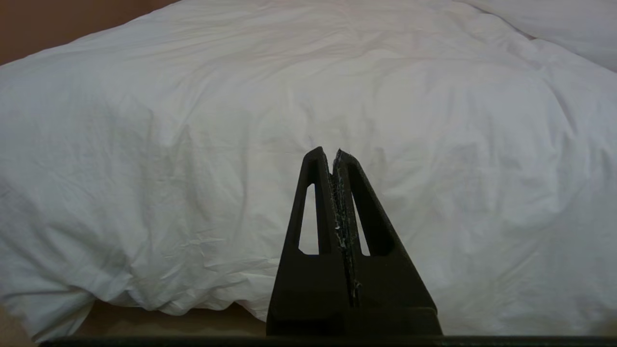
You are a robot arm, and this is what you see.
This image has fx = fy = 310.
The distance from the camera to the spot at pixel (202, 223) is 0.464 meters.
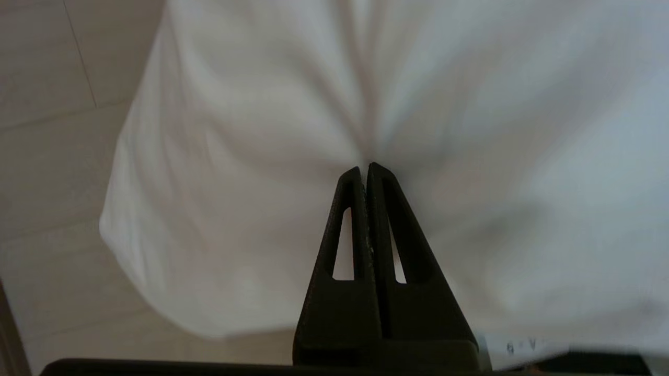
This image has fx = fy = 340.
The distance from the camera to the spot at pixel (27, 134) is 0.595 meters.
